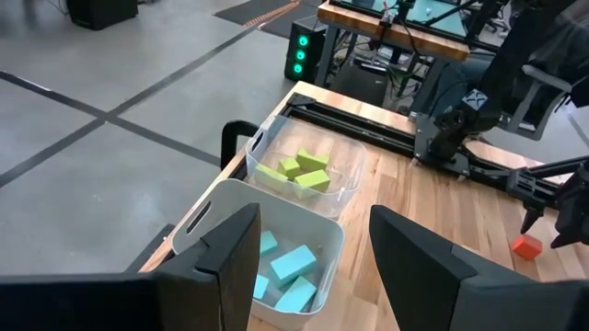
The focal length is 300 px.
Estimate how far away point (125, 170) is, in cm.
164.0
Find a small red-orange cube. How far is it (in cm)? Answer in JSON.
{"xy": [526, 246], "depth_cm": 52.2}
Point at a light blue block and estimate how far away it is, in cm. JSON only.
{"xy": [301, 291], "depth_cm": 39.1}
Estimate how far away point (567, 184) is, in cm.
47.3
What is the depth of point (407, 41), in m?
1.536
